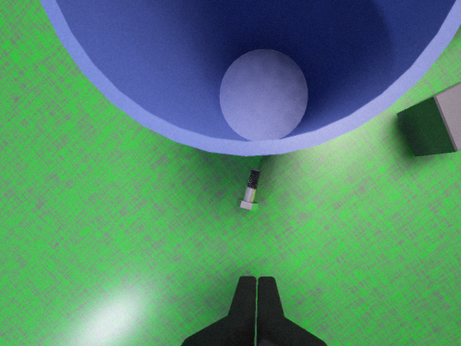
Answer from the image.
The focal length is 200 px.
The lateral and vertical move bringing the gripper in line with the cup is 0.2cm to the left and 13.0cm up.
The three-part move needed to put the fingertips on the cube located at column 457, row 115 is 10.1cm to the right, 9.0cm up and 1.0cm forward.
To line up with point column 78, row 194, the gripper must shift left.
